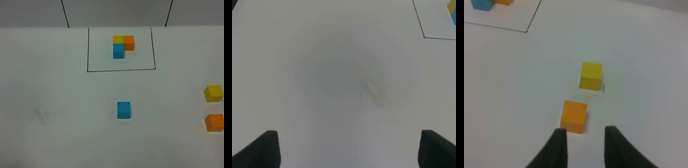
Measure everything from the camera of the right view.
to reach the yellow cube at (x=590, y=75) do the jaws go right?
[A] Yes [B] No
[A]
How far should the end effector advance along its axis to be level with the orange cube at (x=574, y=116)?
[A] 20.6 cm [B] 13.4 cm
[A]
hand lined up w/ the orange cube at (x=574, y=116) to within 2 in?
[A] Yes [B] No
[B]
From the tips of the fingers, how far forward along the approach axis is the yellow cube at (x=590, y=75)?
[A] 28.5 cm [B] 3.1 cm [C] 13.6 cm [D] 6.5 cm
[A]
